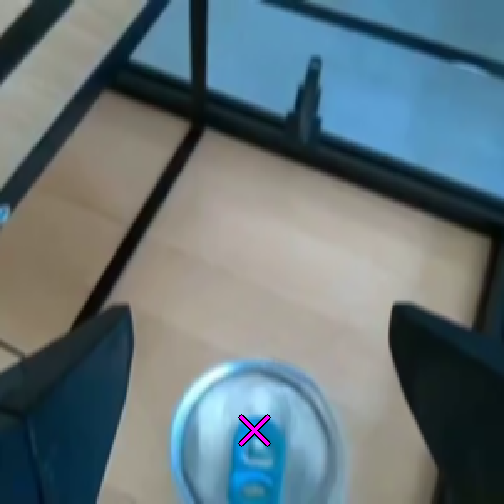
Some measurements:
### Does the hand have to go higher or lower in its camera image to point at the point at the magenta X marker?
Needs to go down.

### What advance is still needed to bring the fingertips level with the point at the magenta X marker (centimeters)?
1.5 cm ahead.

